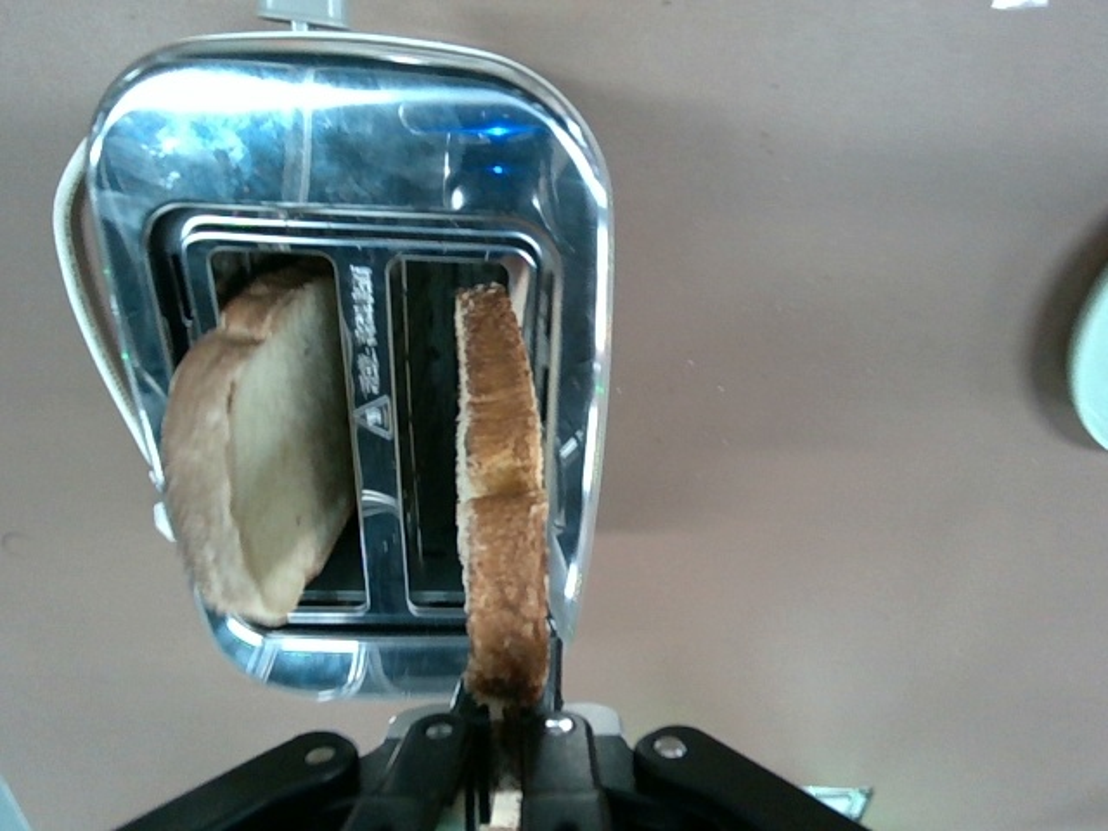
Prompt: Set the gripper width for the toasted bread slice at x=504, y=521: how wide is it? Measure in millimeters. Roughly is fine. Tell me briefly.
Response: I'd say 18 millimetres.

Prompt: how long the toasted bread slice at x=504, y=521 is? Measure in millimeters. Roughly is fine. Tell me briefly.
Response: I'd put the toasted bread slice at x=504, y=521 at 98 millimetres.

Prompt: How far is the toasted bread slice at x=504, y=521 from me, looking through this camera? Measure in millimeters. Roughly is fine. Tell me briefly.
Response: I'd estimate 128 millimetres.

